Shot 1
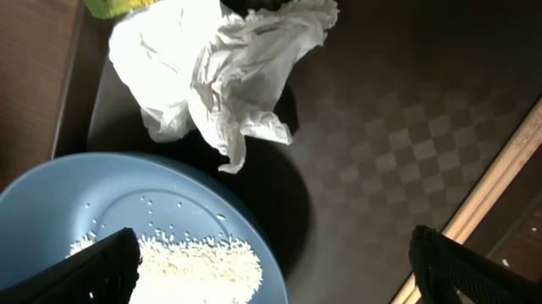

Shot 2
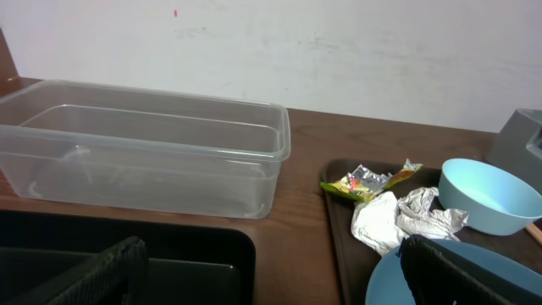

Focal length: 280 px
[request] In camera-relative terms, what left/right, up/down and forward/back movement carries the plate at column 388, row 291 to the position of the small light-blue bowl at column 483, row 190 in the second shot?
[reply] 21.1 cm right, 6.4 cm up, 16.6 cm forward
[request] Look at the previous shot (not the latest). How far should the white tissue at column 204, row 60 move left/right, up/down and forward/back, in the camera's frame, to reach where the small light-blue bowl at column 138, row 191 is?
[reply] 6.3 cm left, 8.0 cm down, 5.8 cm forward
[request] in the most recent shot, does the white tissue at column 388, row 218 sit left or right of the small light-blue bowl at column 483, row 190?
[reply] left
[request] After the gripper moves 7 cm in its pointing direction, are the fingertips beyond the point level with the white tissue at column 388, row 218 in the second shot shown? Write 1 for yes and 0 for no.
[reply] 0
